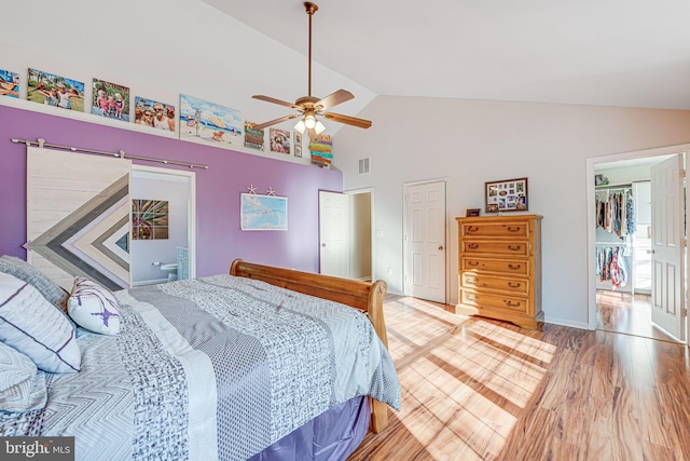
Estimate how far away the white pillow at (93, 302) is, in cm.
139.2
